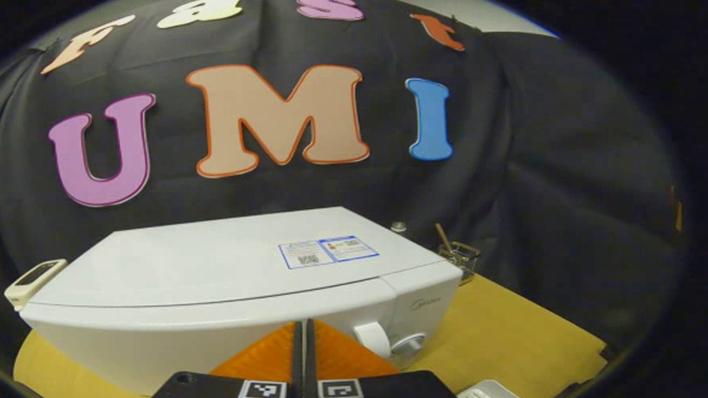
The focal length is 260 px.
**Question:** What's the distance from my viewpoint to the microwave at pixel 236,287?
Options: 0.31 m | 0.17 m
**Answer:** 0.17 m

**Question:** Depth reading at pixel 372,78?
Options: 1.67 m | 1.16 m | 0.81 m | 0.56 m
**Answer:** 0.56 m

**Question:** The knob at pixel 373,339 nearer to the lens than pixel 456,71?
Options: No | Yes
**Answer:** Yes

